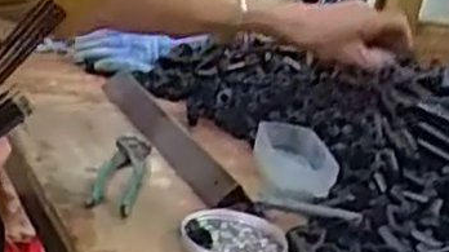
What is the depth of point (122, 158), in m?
0.881
